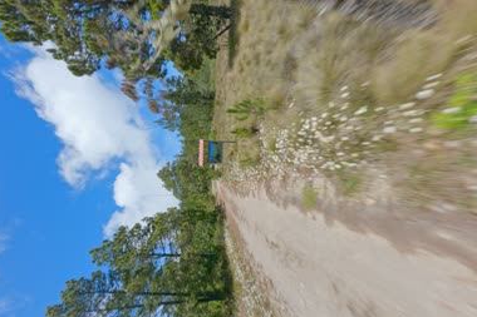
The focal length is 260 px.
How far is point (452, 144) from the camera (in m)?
3.523
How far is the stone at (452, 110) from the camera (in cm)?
349.0
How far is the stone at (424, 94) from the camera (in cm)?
386.3
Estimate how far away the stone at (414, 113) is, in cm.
403.1
